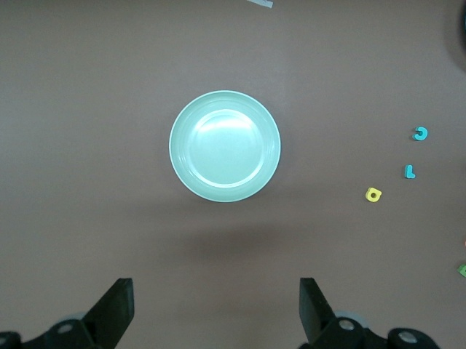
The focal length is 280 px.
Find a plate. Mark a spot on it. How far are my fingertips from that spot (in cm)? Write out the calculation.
Where the fingertips would meet: pixel (217, 284), depth ≈ 16.4 cm
Plate: pixel (223, 136), depth ≈ 51.9 cm
Forward = object depth - fingertip depth = 51.9 - 16.4 = 35.5 cm
Right of the fingertips ≈ -1.1 cm
Down from the fingertips ≈ -13.8 cm
Distance = sqrt(forward^2 + right^2 + down^2) = sqrt(35.5^2 + (-1.1)^2 + (-13.8)^2) = 38.1 cm
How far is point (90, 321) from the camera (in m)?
0.113
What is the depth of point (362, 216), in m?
0.546
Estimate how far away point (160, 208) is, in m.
0.539
